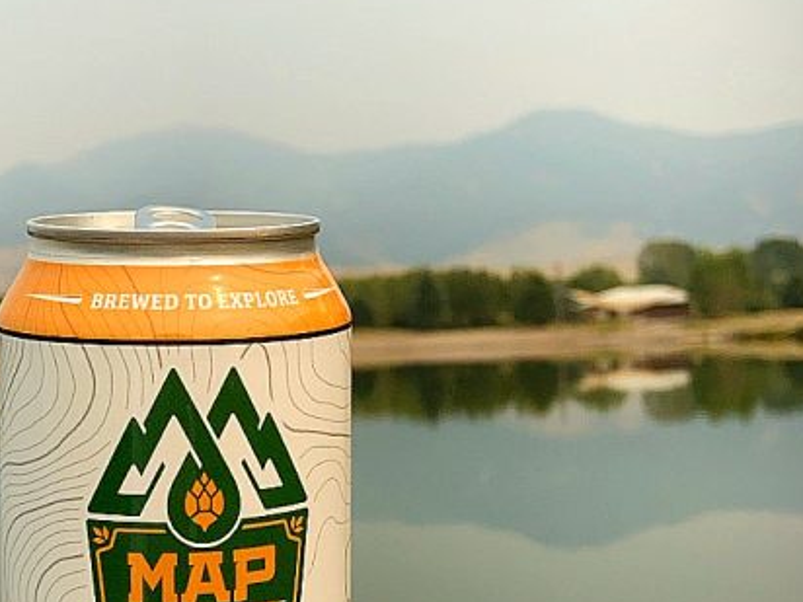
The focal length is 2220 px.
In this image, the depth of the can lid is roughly 15.5 in.
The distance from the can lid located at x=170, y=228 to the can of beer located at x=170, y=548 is 2.2 in.
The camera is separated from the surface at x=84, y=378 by 15.5 in.
